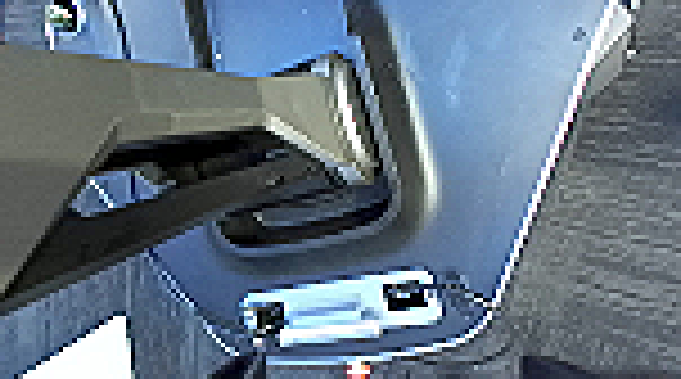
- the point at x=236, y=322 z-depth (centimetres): 47.5
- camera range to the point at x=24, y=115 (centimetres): 11.1
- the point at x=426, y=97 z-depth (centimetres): 38.0
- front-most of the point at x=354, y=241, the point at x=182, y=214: point at x=182, y=214
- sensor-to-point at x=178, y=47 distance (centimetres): 46.5
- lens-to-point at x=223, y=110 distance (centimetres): 20.6
